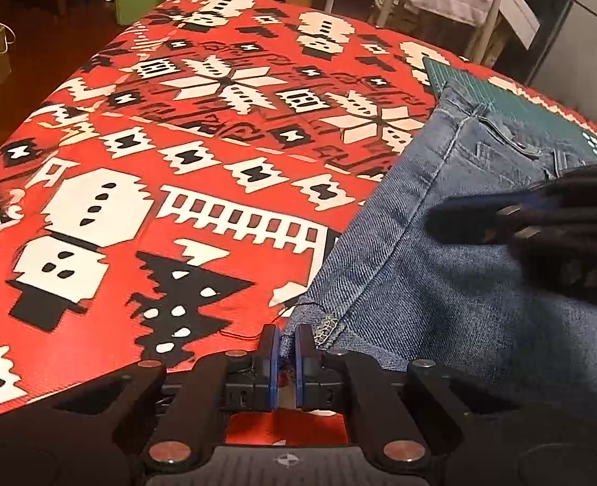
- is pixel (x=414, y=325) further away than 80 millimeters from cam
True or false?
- true
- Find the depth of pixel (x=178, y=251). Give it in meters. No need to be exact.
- 0.20 meters
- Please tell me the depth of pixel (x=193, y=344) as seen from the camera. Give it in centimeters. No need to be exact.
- 17 centimeters
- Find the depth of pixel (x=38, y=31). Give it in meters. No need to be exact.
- 1.28 meters
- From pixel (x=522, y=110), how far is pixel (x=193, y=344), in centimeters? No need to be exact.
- 46 centimeters
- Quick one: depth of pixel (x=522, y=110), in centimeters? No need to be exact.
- 42 centimeters
